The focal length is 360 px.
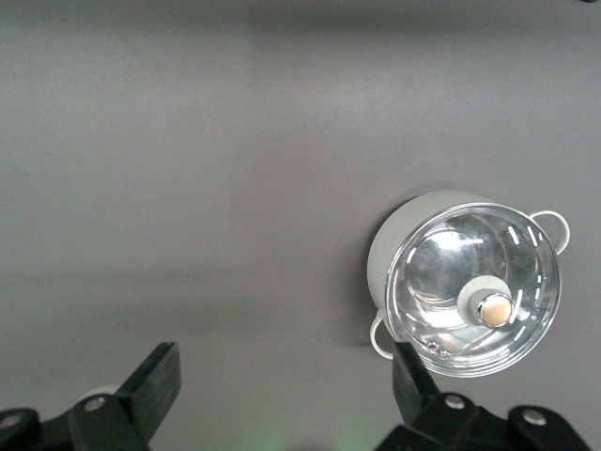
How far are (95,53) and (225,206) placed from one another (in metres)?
0.29

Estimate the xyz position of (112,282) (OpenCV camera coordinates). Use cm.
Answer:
(-31.7, 9.2, 60.0)

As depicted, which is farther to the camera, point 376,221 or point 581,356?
point 581,356

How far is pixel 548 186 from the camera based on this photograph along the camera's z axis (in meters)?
0.59

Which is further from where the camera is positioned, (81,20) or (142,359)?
(142,359)

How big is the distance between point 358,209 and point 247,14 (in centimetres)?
33.5

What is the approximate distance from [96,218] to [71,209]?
40 millimetres

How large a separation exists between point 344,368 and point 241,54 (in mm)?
545

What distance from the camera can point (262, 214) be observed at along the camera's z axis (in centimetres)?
58.6

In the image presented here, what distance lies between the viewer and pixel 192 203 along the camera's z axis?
0.58 meters

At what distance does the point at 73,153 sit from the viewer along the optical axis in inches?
21.96

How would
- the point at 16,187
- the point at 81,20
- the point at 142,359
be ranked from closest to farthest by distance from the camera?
the point at 81,20 < the point at 16,187 < the point at 142,359

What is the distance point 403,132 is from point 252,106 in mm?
237

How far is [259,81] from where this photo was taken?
54.6 cm

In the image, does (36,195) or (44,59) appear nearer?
(44,59)

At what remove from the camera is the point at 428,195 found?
55.0 centimetres

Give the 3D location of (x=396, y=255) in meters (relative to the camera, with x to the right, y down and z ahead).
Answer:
(0.121, 0.037, 0.470)

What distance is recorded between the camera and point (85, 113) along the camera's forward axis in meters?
0.55

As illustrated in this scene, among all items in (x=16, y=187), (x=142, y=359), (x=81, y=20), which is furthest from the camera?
(x=142, y=359)

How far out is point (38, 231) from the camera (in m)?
0.58

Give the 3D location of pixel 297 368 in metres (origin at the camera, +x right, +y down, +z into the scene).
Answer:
(-0.010, 0.251, 0.641)

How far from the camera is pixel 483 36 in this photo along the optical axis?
1.783 feet

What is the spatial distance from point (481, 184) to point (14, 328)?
2.669 feet
